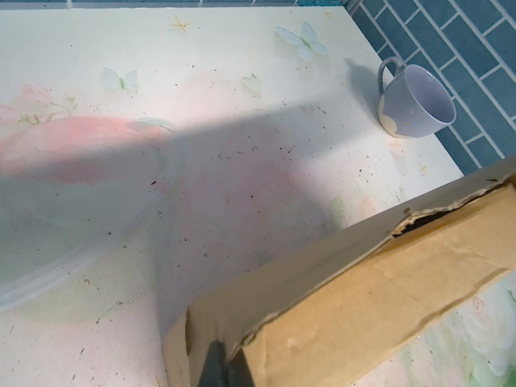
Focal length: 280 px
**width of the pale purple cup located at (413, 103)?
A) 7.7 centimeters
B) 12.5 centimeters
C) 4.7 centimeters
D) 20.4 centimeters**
B

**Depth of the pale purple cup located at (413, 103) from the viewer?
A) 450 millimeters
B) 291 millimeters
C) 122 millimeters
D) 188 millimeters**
A

